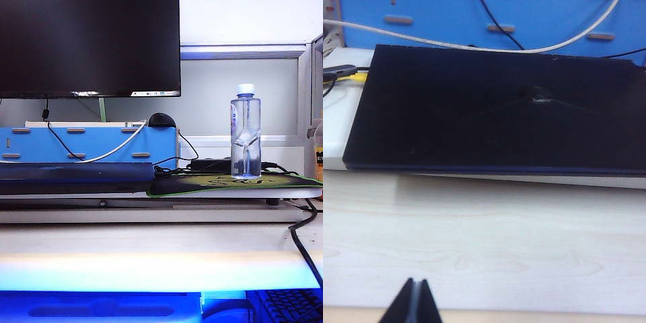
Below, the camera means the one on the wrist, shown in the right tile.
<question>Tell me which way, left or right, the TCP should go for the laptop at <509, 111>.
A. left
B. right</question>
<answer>B.</answer>
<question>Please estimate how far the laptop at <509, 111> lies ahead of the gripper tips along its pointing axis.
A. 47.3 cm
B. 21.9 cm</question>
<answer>B.</answer>
